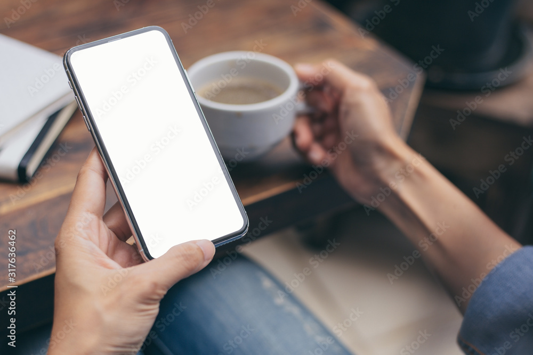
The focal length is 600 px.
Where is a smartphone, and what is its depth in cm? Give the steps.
Pixel: (154, 141)
Opposite edges: (105, 39), (215, 245)
Size in pixels = √((215 - 105)² + (245 - 39)²) = 234 px
Physical size ≈ 15.3 cm
Depth = focal length · physical size / size in pixels = 600 · 15.3 / 234 = 39.2 cm
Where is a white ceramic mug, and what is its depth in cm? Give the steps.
Pixel: (248, 118)
Opposite edges: (221, 53), (271, 148)
Size in pixels = √((271 - 221)² + (148 - 53)²) = 107 px
Physical size ≈ 7.8 cm
Depth = focal length · physical size / size in pixels = 600 · 7.8 / 107 = 43.7 cm
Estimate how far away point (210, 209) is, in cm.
39.1
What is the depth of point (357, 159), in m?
0.504
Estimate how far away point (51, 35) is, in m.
0.535
